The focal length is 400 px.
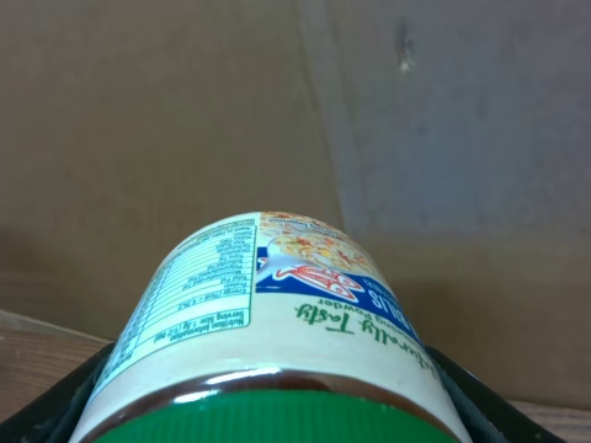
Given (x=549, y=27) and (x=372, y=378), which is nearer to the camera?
(x=372, y=378)

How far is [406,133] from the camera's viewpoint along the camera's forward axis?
19.5 centimetres

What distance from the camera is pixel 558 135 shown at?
0.566 feet

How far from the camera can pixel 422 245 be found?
226mm

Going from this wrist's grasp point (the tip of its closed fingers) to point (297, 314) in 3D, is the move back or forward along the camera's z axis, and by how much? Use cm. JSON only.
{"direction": "back", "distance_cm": 2.8}

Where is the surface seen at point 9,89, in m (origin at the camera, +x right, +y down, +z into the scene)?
(-0.210, -0.097, 0.283)

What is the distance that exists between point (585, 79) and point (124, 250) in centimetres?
32.6

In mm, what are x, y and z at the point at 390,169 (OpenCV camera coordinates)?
(49, -27, 208)

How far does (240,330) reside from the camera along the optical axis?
0.063 meters

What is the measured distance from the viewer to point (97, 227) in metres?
0.335

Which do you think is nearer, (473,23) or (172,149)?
(473,23)

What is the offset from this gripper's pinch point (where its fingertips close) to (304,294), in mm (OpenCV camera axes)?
(5, -21, -24)

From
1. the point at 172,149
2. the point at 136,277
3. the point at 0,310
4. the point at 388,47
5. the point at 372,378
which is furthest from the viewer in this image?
the point at 0,310

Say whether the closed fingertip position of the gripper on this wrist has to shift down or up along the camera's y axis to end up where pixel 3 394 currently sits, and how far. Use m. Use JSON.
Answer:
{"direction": "down", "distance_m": 0.143}

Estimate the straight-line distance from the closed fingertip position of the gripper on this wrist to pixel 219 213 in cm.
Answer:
18.6

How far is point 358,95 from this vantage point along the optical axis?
7.61 inches

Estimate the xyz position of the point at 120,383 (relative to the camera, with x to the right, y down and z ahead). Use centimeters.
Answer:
(-2.8, 2.6, 6.2)

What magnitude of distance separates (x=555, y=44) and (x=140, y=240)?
11.55 inches

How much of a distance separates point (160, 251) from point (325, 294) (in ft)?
0.896

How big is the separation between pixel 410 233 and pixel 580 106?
0.314ft

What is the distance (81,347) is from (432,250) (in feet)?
1.283

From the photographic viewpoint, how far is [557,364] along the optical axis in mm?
237

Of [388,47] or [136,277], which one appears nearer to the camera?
[388,47]

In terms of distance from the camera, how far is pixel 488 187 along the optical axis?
19.5cm

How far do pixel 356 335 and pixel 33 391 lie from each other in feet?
1.469

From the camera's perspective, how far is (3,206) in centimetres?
38.0

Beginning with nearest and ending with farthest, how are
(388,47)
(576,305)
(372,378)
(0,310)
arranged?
1. (372,378)
2. (388,47)
3. (576,305)
4. (0,310)
